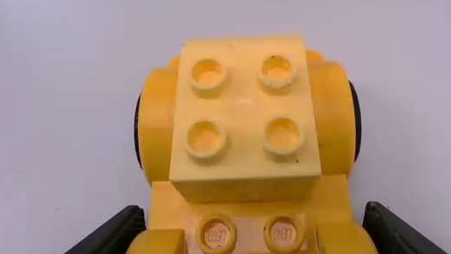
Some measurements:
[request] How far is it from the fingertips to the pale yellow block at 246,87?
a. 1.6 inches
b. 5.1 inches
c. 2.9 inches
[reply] a
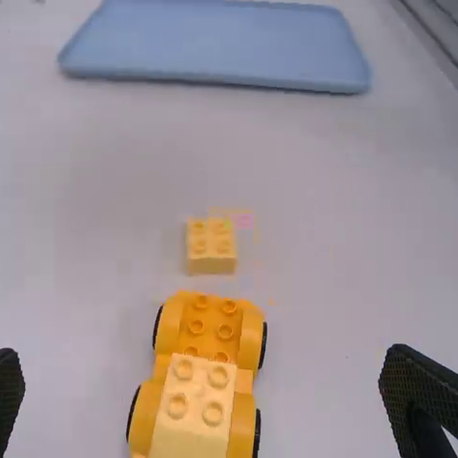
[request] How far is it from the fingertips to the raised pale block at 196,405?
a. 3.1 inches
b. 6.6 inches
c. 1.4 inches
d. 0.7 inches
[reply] a
